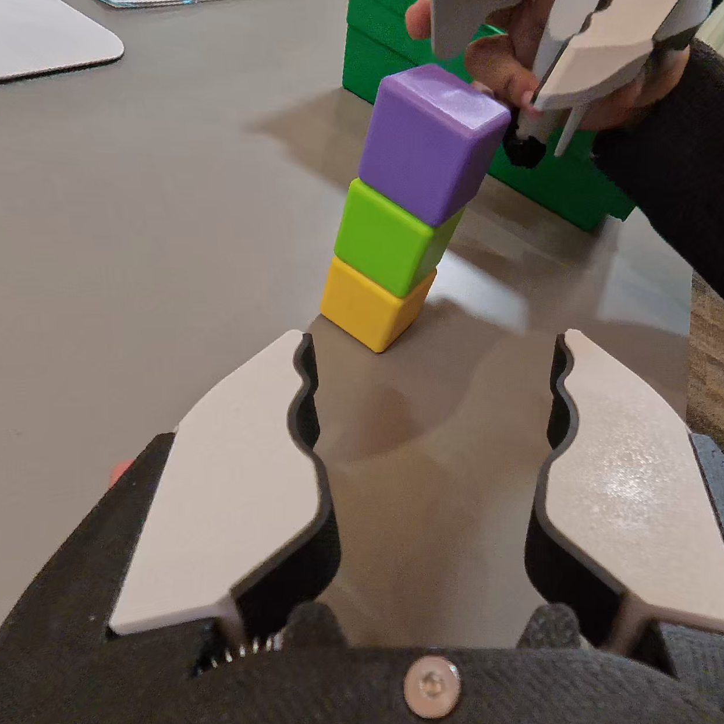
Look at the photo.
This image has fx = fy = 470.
| depth gap point (266, 139) vs point (309, 659) | 30.3 centimetres |
| depth gap point (441, 270) vs point (113, 505) | 23.2 centimetres |
| depth gap point (526, 173) vs point (426, 308) | 10.7 centimetres |
| point (449, 444) observed depth | 23.1 centimetres |
